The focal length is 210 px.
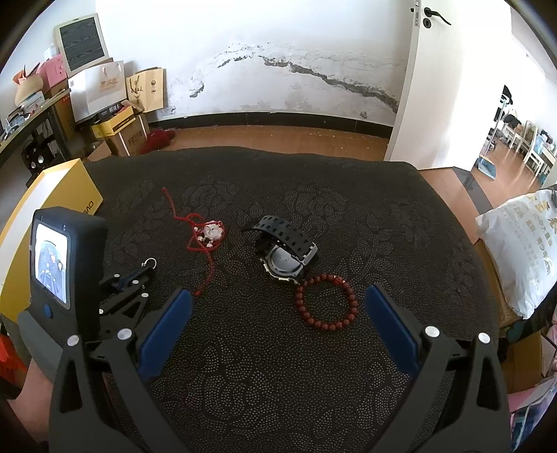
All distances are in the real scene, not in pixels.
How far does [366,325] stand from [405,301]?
0.059 m

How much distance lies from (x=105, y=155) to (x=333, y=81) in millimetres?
1572

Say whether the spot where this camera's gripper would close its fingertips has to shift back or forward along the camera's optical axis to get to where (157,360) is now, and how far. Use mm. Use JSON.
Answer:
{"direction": "back", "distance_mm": 65}

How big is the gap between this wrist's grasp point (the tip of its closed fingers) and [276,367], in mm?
103

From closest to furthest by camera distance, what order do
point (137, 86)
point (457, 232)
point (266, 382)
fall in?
point (266, 382), point (457, 232), point (137, 86)

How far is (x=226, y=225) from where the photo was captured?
0.279m

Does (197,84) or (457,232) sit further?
(197,84)

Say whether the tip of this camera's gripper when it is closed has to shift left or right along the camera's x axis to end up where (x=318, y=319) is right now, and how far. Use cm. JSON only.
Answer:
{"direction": "right", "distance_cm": 3.8}

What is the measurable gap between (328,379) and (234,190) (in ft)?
0.929

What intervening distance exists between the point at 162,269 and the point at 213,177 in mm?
179

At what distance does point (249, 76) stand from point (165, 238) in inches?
54.51

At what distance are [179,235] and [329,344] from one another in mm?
230

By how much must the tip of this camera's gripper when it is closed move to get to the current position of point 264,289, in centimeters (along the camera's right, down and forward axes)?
(-1.7, 2.9, 9.4)

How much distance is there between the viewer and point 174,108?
1.365 metres

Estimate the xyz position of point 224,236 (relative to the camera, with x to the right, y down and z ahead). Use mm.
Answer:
(-71, 10, 266)

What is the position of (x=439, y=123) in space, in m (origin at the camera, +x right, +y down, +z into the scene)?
(0.912, -0.601, 0.847)

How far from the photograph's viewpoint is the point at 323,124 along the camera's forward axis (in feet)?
4.545

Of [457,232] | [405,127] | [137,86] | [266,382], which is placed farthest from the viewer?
[137,86]

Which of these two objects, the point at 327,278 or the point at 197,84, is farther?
the point at 197,84

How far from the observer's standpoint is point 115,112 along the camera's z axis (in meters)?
0.946

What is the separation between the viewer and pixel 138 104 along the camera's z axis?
3.756 ft

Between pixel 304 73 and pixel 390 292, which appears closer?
pixel 390 292

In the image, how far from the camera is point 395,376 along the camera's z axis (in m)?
0.154

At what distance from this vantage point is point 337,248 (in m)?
0.255

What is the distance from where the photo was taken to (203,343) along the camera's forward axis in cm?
18.3

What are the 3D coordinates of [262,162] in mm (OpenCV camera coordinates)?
(-31, -117, 368)

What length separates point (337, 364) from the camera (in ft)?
0.558
